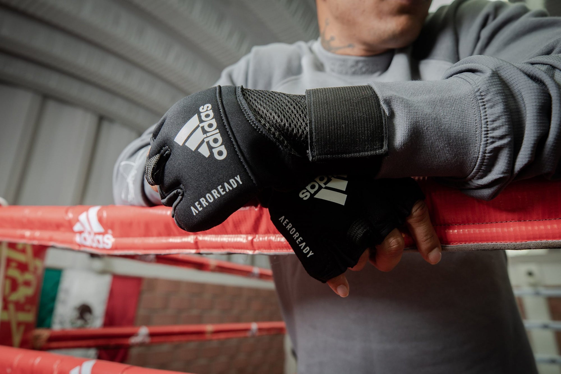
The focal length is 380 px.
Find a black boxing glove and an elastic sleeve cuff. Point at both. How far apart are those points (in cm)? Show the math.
Black boxing glove: pixel (258, 146), depth ≈ 32.2 cm
Elastic sleeve cuff: pixel (430, 128), depth ≈ 31.7 cm
Gap in the image plane ≈ 14.5 cm
Depth gap = 32.2 − 31.7 = 0.5 cm
Distance = √(gap in the image plane² + depth gap²) = √(14.5² + 0.5²) = 14.5 cm
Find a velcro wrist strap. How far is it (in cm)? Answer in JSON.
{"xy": [345, 123], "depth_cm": 31.5}
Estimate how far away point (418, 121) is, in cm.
31.6
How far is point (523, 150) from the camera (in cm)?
29.7
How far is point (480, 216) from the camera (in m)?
0.33
